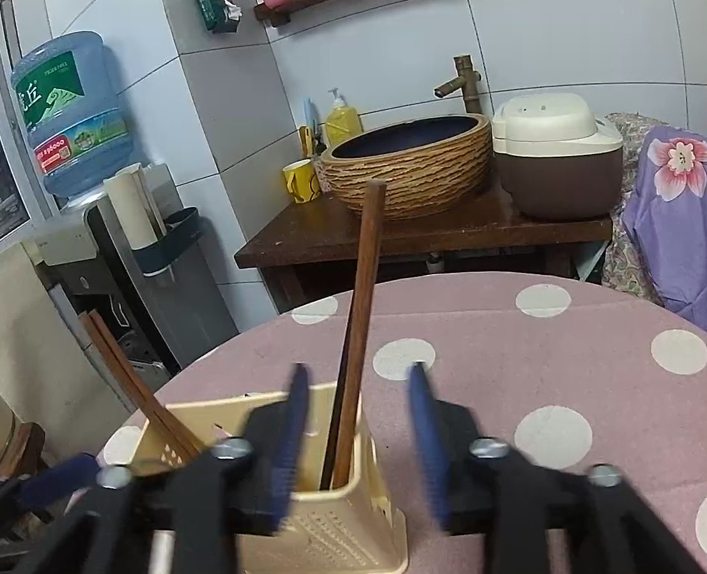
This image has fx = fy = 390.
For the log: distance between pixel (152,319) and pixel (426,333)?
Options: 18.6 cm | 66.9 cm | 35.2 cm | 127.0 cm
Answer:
66.9 cm
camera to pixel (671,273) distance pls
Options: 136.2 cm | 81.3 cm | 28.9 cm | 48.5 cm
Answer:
48.5 cm
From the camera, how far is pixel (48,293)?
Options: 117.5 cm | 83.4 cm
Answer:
83.4 cm
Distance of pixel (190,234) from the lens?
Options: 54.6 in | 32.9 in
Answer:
32.9 in
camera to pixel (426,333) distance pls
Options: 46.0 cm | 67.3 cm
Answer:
46.0 cm
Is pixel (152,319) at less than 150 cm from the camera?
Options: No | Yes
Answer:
Yes
